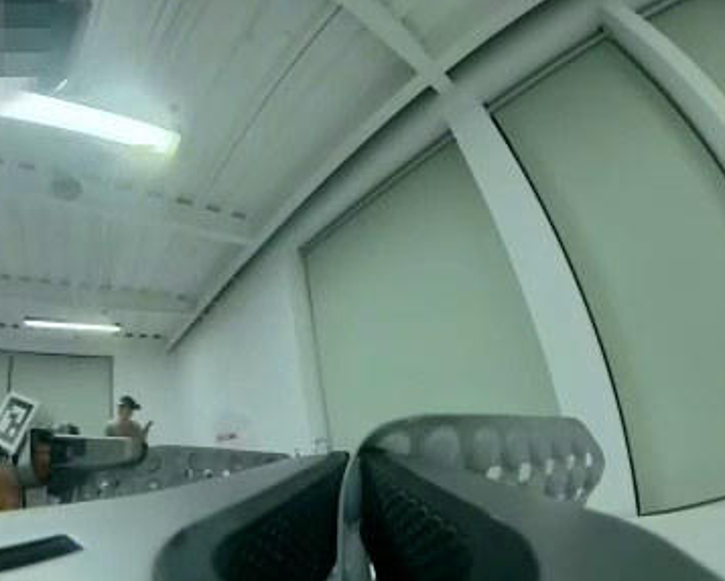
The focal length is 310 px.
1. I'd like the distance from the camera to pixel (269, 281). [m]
~2.552 meters
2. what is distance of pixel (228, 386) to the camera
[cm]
~286.6 centimeters
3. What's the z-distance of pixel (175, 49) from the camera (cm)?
~115.2 centimeters
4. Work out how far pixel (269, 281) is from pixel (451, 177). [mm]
~1686 millimeters
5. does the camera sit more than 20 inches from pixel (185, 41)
Yes
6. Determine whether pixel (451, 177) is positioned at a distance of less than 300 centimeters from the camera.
Yes
